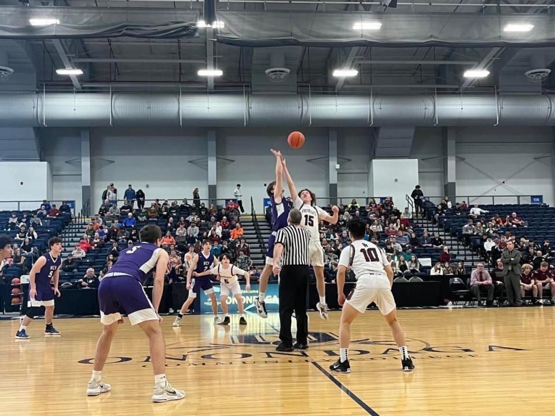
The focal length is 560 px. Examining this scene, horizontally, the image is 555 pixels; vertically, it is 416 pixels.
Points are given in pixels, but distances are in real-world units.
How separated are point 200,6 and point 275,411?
1874 cm

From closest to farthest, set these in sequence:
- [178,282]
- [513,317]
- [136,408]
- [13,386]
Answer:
[136,408]
[13,386]
[513,317]
[178,282]

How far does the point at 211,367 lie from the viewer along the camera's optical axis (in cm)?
733

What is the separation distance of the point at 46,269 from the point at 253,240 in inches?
549

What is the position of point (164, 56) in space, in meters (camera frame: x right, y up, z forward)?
(-5.98, 7.97, 29.36)

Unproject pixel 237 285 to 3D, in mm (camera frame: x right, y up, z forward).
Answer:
(-958, -1860, 13352)

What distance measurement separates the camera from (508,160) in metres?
32.2

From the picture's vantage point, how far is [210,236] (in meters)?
22.7

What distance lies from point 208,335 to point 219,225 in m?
13.3

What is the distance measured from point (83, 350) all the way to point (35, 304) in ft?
8.87

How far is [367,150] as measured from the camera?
31779 mm

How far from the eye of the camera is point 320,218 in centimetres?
928

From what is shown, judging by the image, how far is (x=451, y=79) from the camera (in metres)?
30.6

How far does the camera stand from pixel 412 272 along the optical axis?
19216 mm

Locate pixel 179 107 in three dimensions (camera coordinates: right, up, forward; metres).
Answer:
(-4.76, 4.87, 27.10)

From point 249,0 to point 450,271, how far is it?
38.4 ft

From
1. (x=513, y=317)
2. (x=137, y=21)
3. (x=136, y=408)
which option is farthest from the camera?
(x=137, y=21)

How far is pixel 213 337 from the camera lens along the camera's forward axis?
10.7 m

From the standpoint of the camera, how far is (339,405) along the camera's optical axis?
5.15 metres

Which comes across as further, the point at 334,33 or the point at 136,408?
the point at 334,33

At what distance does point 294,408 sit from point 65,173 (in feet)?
91.7

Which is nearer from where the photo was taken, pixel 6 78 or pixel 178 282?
pixel 178 282
